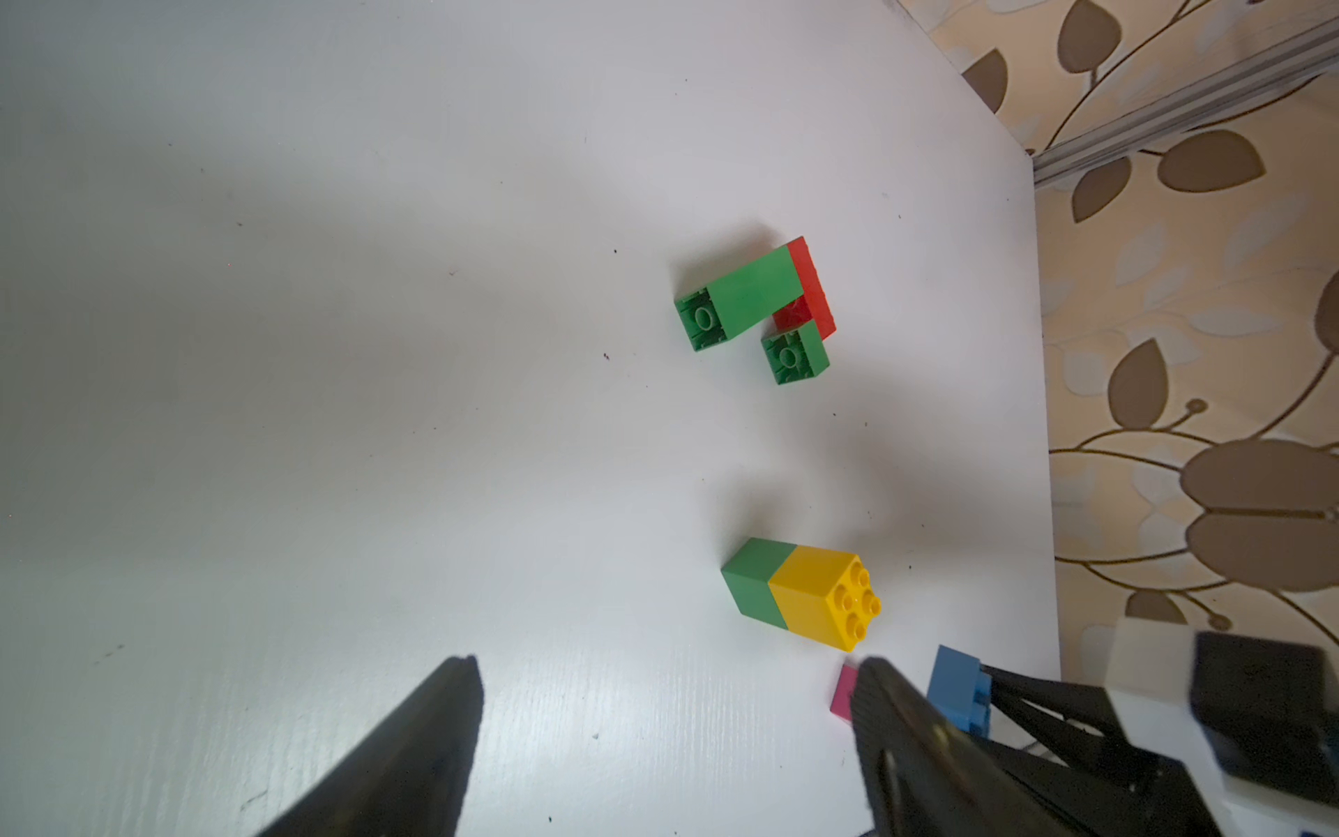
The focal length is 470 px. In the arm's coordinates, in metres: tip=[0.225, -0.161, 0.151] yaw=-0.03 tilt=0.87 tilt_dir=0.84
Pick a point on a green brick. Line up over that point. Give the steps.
Green brick: pixel (757, 589)
Spot straight below the gripper: (480, 584)
Error right in the image: about 0.139 m
Error up in the image: about -0.014 m
Image right, in the arm's axes = (cos(yaw), sin(yaw)) = (cos(-0.03), sin(-0.03)) = (1.000, -0.030)
Image up, in the arm's axes = (-sin(yaw), cos(yaw)) = (0.030, 1.000)
Move = error right * image right + error up * image up = 0.139 * (1.000, -0.030) + (-0.014) * (0.030, 1.000) = (0.139, -0.018) m
Target = tip + move = (0.225, -0.161) + (0.139, -0.018) = (0.364, -0.179) m
Distance to move = sqrt(0.139^2 + (-0.018)^2) = 0.140 m
Lined up already (within 0.02 m)? 0.140 >= 0.02, so no
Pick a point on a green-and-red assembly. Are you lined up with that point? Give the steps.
Green-and-red assembly: pixel (749, 290)
Spot straight below the gripper: (480, 584)
Error right in the image: about 0.130 m
Error up in the image: about 0.144 m
Image right, in the arm's axes = (cos(yaw), sin(yaw)) = (cos(-0.03), sin(-0.03)) = (1.000, -0.030)
Image up, in the arm's axes = (-sin(yaw), cos(yaw)) = (0.030, 1.000)
Move = error right * image right + error up * image up = 0.130 * (1.000, -0.030) + 0.144 * (0.030, 1.000) = (0.134, 0.140) m
Target = tip + move = (0.225, -0.161) + (0.134, 0.140) = (0.359, -0.021) m
Distance to move = sqrt(0.134^2 + 0.140^2) = 0.194 m
Lined up (within 0.02 m)? 0.194 >= 0.02, so no
